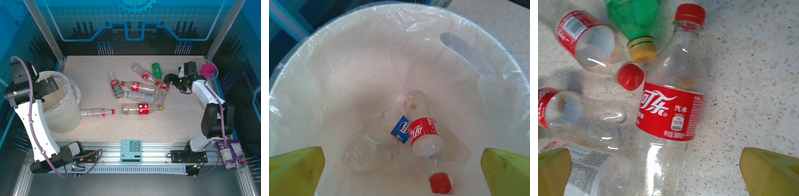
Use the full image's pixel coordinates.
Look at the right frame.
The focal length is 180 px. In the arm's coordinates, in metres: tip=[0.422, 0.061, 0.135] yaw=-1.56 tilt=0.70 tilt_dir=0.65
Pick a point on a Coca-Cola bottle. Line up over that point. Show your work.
Coca-Cola bottle: pixel (670, 116)
Going straight down, the gripper lands at: (696, 132)
Offset right in the picture ≈ -0.017 m
Offset up in the picture ≈ 0.016 m
Picture right, in the arm's axes = (cos(yaw), sin(yaw)) = (cos(-1.56), sin(-1.56)) = (0.011, -1.000)
Picture up, in the arm's axes = (-sin(yaw), cos(yaw)) = (1.000, 0.011)
Move = offset right · picture right + offset up · picture up = -0.017 · (0.011, -1.000) + 0.016 · (1.000, 0.011) = (0.016, 0.017) m
Target = tip + move = (0.422, 0.061) + (0.016, 0.017) = (0.438, 0.078) m
Distance to move = √(0.016² + 0.017²) = 0.023 m
Already lined up (within 0.02 m)? 0.023 ≥ 0.02, so no
